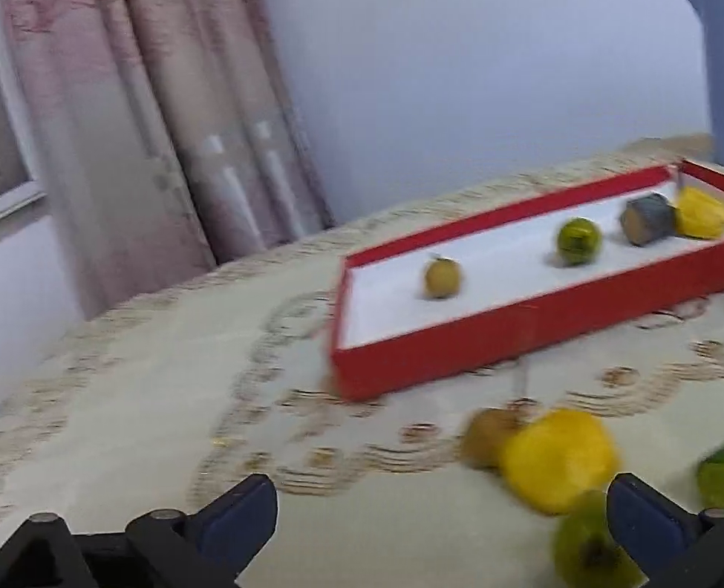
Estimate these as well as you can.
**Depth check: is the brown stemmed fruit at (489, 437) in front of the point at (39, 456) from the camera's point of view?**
Yes

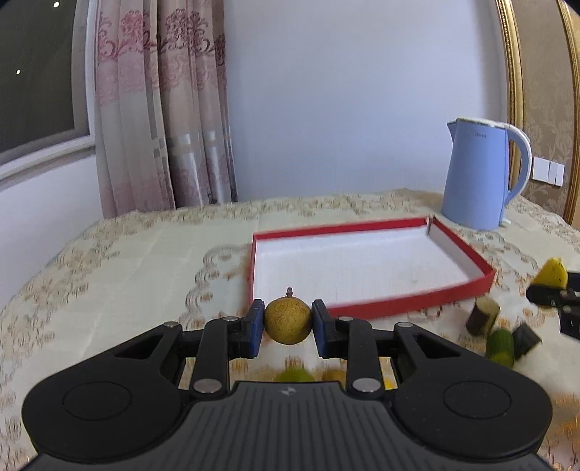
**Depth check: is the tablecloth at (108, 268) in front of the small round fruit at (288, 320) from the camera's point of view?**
No

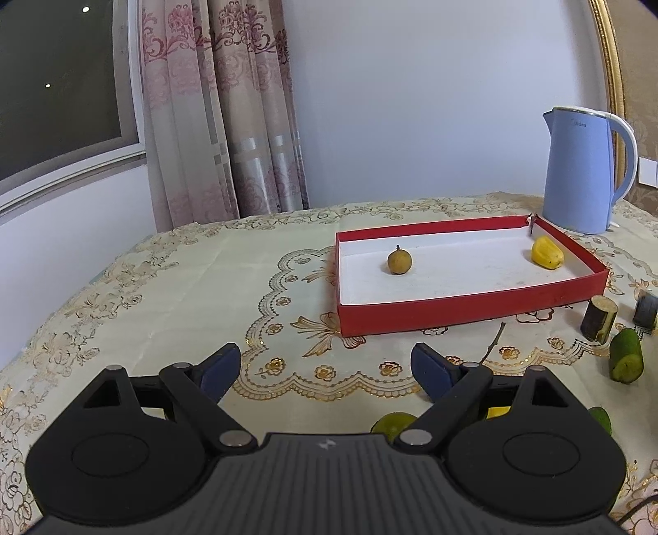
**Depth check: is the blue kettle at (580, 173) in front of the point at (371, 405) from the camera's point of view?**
No

